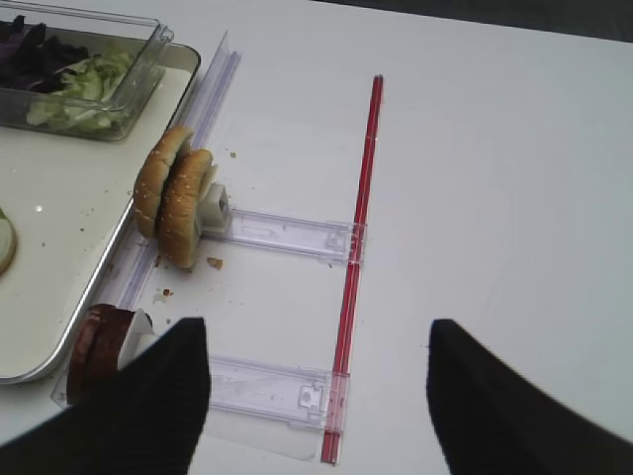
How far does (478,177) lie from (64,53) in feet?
1.384

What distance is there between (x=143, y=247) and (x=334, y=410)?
0.644 ft

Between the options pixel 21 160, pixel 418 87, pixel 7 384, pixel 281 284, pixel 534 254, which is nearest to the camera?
pixel 7 384

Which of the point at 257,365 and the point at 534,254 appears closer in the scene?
the point at 257,365

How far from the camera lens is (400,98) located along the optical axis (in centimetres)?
52.0

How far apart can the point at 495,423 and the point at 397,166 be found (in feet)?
1.290

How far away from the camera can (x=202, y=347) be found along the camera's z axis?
11.1 centimetres

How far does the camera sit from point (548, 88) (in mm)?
542

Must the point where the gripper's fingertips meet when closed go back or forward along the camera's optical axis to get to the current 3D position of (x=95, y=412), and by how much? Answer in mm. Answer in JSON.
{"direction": "back", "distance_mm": 42}

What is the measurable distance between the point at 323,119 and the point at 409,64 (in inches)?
5.44

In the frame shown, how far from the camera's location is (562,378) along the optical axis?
34.6 centimetres

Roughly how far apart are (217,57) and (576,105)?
0.395 metres

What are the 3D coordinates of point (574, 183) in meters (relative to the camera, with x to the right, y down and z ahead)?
(0.240, -0.037, 0.459)

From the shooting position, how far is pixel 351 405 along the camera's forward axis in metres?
0.327

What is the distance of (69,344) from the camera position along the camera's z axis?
33.4 cm

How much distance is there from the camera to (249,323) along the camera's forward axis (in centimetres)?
35.7

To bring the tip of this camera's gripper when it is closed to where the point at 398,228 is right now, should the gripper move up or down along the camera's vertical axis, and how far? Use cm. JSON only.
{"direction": "up", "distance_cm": 2.8}

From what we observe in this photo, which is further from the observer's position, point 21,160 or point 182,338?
point 21,160

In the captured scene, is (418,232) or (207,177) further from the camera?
(418,232)

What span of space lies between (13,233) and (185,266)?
143mm

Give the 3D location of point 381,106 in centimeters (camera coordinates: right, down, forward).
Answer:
(6.5, -12.2, 51.0)

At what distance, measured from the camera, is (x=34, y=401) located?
31.8cm

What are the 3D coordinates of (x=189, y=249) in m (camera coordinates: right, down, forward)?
(-0.093, 0.020, 0.344)

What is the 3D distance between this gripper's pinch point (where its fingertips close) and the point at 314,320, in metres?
0.246

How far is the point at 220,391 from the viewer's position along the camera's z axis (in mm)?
327

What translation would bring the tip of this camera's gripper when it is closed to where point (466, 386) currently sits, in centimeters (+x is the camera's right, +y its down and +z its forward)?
(2.8, -0.2, -2.7)

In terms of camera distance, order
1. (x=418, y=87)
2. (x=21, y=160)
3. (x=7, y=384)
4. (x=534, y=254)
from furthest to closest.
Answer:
(x=418, y=87) > (x=21, y=160) > (x=534, y=254) > (x=7, y=384)
